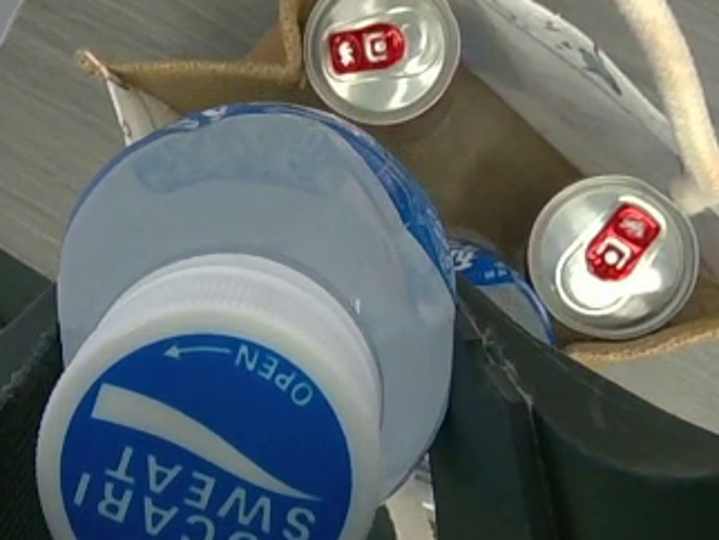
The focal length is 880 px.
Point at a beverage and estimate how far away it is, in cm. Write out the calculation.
Position in the image: (385, 39)
Endpoints: (304, 46), (458, 46)
Apparent size = 458 - 304 = 154 px
True size ≈ 5.0 cm
Distance = focal length * true size / apparent size = 880 * 5.0 / 154 = 28.6 cm
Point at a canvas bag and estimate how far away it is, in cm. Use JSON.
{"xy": [499, 166], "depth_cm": 41.1}
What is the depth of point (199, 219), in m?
0.102
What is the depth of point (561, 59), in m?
0.281
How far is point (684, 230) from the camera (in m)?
0.273
